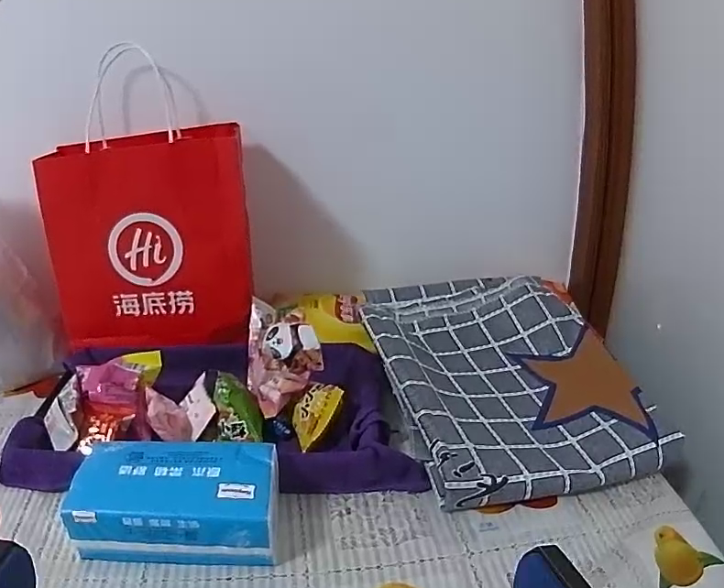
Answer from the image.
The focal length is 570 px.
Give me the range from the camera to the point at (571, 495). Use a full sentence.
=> The camera sees the point at (571, 495) at a depth of 45 cm.
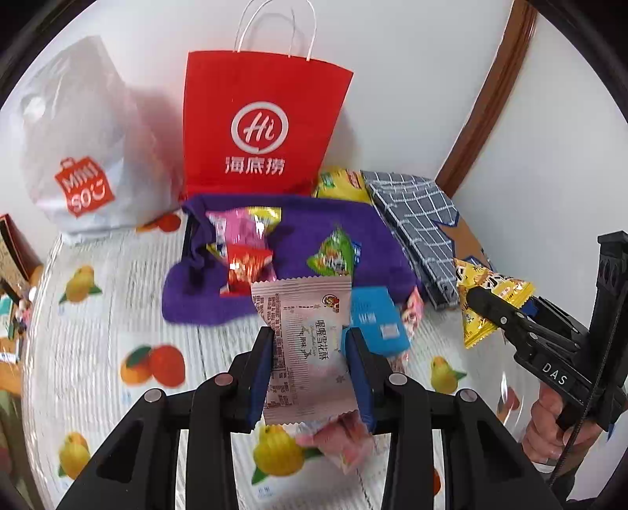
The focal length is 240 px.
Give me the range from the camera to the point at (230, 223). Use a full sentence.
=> The camera sees the point at (230, 223) at a depth of 29 cm.
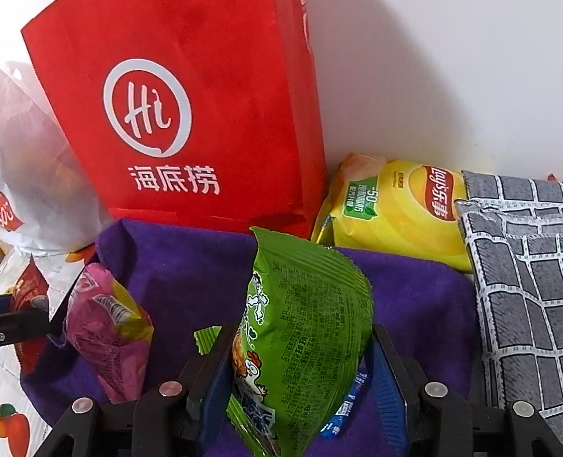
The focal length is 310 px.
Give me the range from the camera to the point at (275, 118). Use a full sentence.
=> The camera sees the point at (275, 118) at a depth of 18 cm.
